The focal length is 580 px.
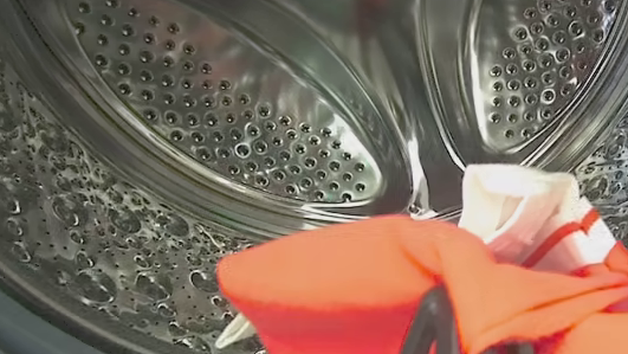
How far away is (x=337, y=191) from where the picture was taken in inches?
20.75

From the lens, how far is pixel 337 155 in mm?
512

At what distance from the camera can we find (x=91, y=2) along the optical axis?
0.47 metres

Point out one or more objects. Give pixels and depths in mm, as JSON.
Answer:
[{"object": "drum", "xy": [222, 105], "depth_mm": 500}]

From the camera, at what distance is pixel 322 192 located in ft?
1.74

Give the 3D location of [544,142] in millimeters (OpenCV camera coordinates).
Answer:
(195, -31, 476)

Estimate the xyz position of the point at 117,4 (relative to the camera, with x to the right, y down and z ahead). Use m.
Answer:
(-0.134, -0.121, 0.472)

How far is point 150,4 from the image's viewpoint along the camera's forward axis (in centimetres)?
47.0

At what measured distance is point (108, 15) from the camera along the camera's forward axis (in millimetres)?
477

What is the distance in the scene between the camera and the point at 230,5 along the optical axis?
461 mm

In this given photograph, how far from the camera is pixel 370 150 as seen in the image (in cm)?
50.7
